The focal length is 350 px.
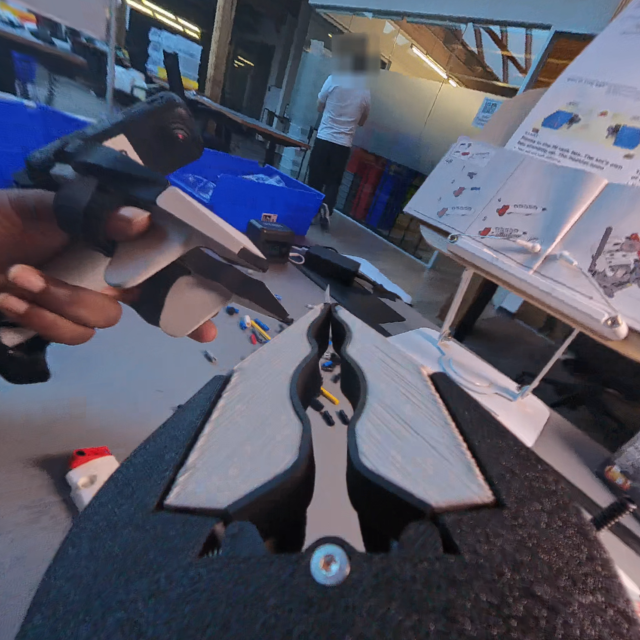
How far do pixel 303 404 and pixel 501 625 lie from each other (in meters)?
0.061

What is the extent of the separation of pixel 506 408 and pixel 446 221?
0.258m

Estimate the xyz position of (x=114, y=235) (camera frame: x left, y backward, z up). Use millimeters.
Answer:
(103, -183, 41)

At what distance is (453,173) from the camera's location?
47.1 centimetres

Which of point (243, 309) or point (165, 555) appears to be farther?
point (243, 309)

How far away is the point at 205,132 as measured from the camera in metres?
3.501

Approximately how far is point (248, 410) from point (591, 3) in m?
4.669

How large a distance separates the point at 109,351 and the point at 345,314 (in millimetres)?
264

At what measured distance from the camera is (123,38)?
5.250m

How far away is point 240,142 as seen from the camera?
4.883 metres

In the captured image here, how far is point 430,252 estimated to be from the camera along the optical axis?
15.873 feet

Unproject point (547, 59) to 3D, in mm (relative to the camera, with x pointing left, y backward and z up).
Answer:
(-2158, -3345, 2429)

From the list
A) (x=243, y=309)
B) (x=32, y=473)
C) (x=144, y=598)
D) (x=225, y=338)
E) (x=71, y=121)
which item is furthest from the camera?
(x=71, y=121)

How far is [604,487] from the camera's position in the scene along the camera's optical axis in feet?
1.207

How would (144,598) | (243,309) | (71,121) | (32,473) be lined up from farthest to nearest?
(71,121), (243,309), (32,473), (144,598)

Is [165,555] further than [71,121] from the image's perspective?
No

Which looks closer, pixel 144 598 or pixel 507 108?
pixel 144 598

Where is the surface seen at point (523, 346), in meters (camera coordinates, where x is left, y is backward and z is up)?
(-1.808, -2.968, -0.249)

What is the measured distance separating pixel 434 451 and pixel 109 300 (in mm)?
213

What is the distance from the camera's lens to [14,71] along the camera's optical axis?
230.7cm

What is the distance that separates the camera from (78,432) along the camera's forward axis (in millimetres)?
230

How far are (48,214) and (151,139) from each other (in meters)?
0.100

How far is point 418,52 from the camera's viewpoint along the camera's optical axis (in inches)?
175.51
